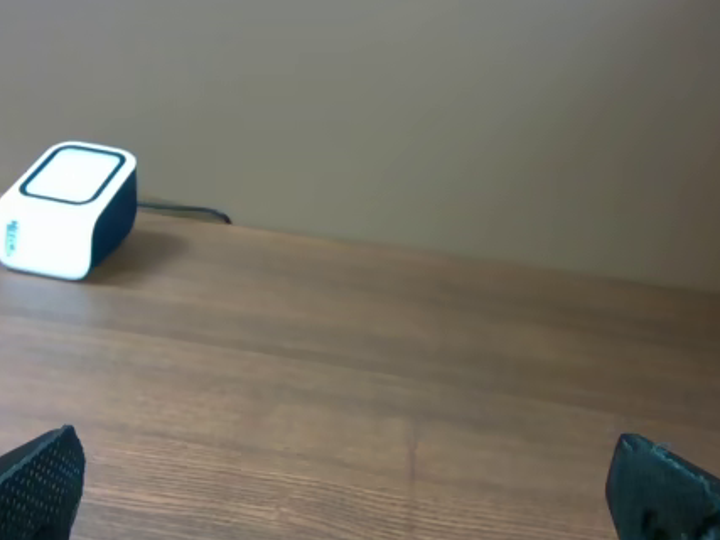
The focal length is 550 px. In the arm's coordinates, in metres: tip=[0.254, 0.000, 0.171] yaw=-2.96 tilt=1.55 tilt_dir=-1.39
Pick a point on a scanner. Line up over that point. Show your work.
Scanner: at (66, 211)
Going straight down, the gripper lands: below the image
Gap right in the image ≈ -0.224 m
Gap up in the image ≈ 0.359 m
Image right, in the arm's axes = (cos(yaw), sin(yaw)) = (cos(-2.96), sin(-2.96)) = (-0.984, -0.181)
Image up, in the arm's axes = (-sin(yaw), cos(yaw)) = (0.181, -0.984)
Move = gap right × image right + gap up × image up = -0.224 × (-0.984, -0.181) + 0.359 × (0.181, -0.984) = (0.285, -0.313) m
Goal = tip + move = (0.254, 0.000) + (0.285, -0.313) = (0.539, -0.313) m
Length of the move = √(0.285² + (-0.313)²) = 0.423 m
Lined up already (within 0.02 m)? 0.423 ≥ 0.02, so no
